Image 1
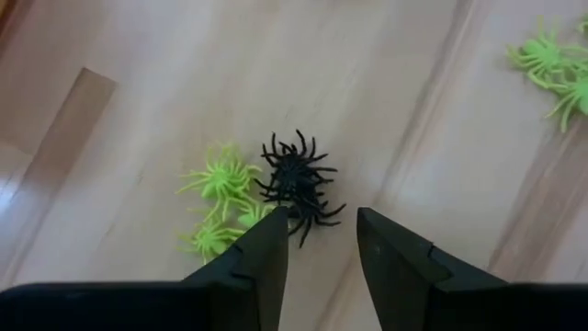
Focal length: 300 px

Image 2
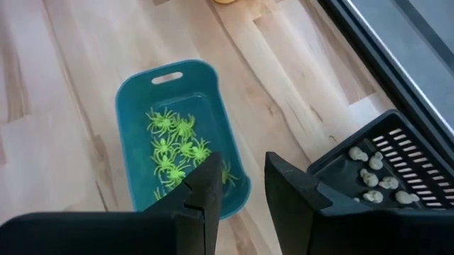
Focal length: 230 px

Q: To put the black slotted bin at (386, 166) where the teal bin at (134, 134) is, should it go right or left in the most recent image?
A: left
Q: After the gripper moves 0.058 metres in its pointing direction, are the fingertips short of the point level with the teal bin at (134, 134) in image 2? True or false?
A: true
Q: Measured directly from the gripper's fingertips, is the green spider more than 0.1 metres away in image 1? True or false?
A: false
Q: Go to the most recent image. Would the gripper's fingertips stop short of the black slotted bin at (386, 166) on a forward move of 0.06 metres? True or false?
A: true
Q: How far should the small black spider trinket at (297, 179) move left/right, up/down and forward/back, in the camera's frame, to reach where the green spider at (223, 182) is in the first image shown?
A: 0.034 metres left, 0.001 metres down and 0.002 metres forward
